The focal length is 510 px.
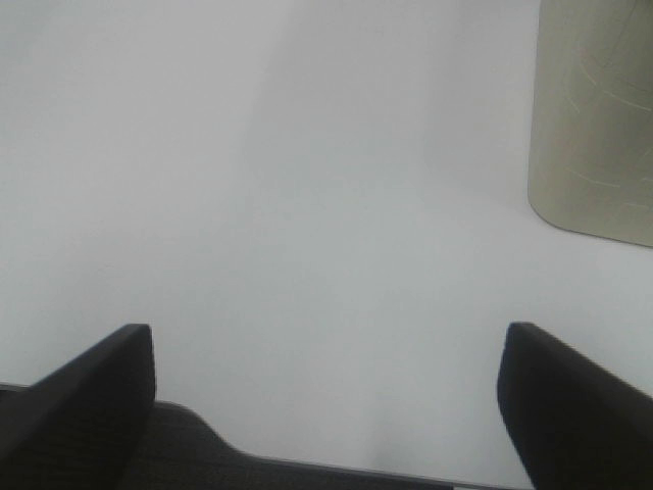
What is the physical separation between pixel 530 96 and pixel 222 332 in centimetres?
34.5

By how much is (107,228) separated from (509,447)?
32.0 cm

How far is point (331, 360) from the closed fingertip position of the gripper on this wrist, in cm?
22.5

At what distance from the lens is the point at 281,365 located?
1.105ft

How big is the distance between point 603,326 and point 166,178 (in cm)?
34.6

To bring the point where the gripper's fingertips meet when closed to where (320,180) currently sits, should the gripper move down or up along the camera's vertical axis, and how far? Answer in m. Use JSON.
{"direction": "up", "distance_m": 0.070}

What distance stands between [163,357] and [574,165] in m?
0.298

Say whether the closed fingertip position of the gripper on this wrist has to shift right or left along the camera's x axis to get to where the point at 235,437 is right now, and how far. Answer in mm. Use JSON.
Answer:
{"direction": "left", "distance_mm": 56}

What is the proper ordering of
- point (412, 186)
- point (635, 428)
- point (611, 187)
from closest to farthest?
1. point (635, 428)
2. point (611, 187)
3. point (412, 186)

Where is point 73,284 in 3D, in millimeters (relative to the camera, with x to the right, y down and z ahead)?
(-182, 41, 371)

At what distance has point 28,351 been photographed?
34.4 cm

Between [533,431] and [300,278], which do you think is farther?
[300,278]

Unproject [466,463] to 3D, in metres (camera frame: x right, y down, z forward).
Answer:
(0.083, 0.140, 0.304)

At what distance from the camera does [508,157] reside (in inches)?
17.09

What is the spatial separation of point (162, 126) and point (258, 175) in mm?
106

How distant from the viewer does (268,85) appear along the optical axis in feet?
1.600

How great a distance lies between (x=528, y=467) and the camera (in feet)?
0.355

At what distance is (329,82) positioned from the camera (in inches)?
19.24

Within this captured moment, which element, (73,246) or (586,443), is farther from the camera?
(73,246)

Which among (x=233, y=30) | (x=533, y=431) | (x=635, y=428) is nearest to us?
(x=635, y=428)

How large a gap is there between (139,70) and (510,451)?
45.0cm

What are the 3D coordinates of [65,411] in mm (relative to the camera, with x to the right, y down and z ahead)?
(-42, 29, 82)

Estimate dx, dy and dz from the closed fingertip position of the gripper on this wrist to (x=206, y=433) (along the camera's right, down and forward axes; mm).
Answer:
(-73, 94, 193)

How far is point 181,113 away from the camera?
0.466 metres

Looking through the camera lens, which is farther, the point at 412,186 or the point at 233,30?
the point at 233,30

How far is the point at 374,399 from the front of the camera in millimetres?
325

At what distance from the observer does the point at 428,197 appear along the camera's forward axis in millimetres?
411
